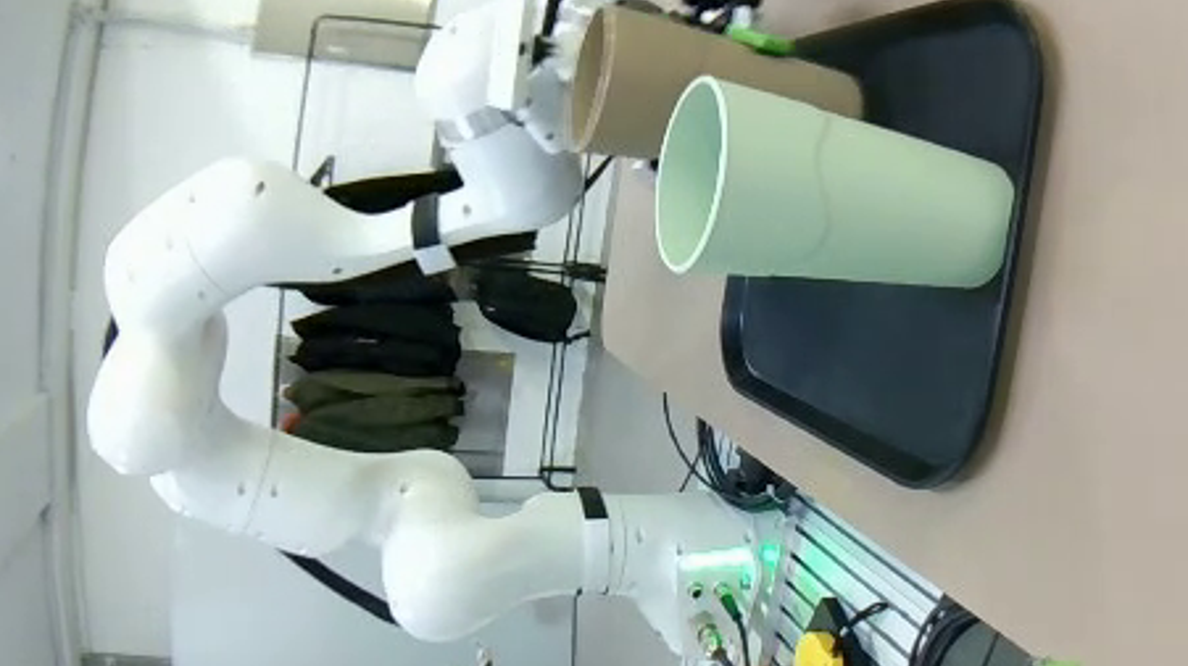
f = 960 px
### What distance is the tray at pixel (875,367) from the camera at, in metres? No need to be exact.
0.57 metres

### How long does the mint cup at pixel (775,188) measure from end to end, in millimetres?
171 millimetres

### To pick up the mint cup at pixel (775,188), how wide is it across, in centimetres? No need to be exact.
7 centimetres

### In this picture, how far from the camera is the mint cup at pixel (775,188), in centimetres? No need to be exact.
38 centimetres

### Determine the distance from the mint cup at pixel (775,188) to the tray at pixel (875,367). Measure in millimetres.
203 millimetres

